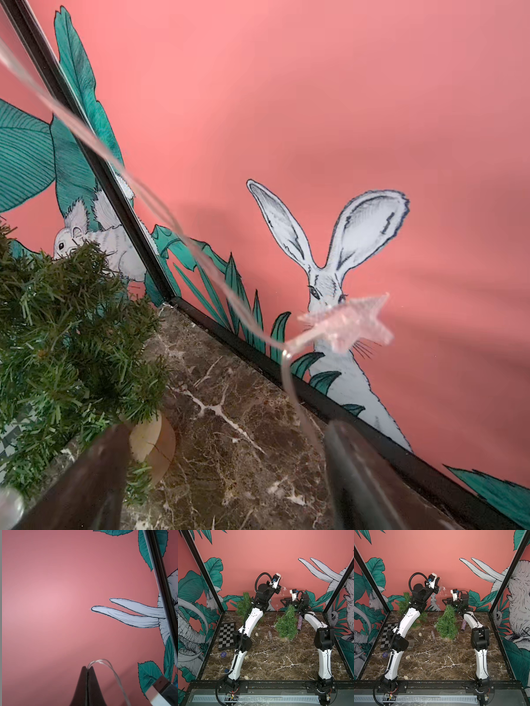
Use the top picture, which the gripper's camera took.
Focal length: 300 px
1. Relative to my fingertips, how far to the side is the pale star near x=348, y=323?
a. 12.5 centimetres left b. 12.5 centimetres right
b. 12.5 centimetres right
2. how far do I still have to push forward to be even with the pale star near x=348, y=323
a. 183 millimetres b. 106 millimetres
a. 183 millimetres
